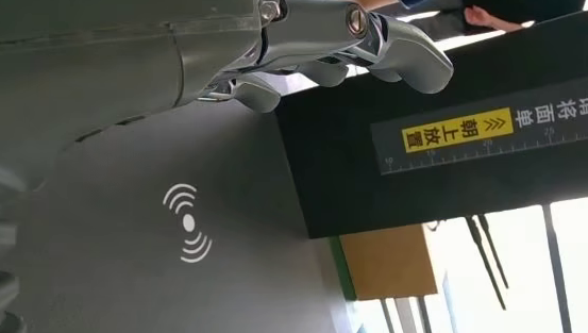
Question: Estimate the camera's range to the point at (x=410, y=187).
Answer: 38.5 cm

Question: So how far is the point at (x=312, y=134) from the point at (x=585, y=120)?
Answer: 21.8 cm

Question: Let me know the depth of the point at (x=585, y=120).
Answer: 32.1 cm

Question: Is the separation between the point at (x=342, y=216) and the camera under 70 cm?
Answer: yep

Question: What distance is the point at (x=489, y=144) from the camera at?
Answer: 35.2 cm

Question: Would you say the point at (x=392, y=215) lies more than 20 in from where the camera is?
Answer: nope

